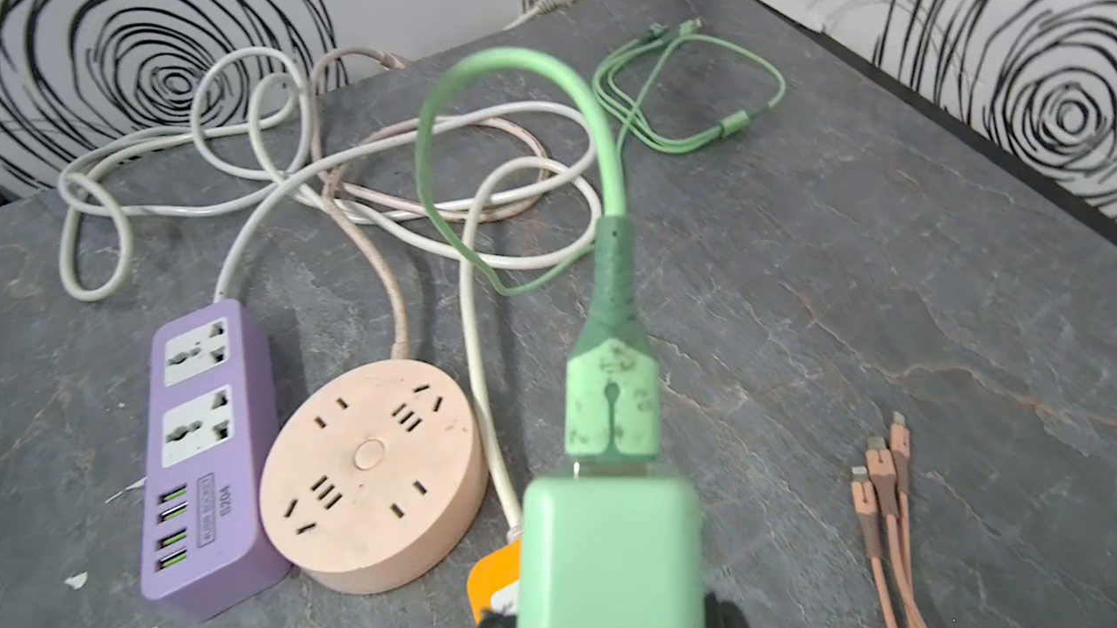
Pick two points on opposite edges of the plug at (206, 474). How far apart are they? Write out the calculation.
True span ≈ 15.9 cm
Edges: (193, 314), (218, 612)
Apparent span = √((218 - 193)² + (612 - 314)²) = 299 px
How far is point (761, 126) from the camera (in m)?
0.441
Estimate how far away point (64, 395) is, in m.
0.358
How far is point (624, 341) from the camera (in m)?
0.092
